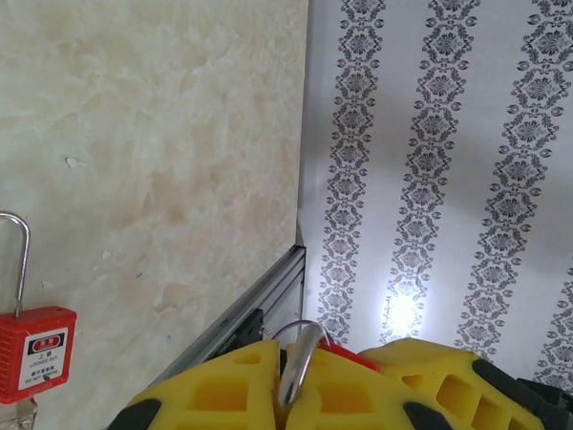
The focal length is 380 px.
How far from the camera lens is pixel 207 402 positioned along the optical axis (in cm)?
7.1

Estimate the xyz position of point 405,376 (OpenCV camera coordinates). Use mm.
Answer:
(40, 54, 125)

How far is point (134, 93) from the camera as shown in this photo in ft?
0.900

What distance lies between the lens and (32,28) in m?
0.200

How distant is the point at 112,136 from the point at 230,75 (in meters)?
0.175

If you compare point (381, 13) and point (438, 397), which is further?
point (381, 13)

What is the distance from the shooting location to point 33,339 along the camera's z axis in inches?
8.03

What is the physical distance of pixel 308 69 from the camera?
0.653 metres

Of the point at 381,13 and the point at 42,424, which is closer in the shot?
the point at 42,424

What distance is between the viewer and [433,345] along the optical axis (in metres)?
0.141

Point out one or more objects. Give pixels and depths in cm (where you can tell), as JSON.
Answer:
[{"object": "thin wire ring", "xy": [0, 428]}, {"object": "bench", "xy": [151, 134], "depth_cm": 29.7}, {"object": "spare padlock", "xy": [29, 354], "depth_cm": 20.2}]

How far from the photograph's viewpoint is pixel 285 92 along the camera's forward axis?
541 millimetres

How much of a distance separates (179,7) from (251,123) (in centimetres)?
16.9

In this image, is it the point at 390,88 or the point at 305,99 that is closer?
the point at 390,88

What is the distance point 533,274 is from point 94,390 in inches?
25.47

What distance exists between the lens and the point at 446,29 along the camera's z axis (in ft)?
1.857

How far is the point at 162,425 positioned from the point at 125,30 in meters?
0.275

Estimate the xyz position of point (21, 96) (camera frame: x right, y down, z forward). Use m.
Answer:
(-0.143, -0.064, 0.199)
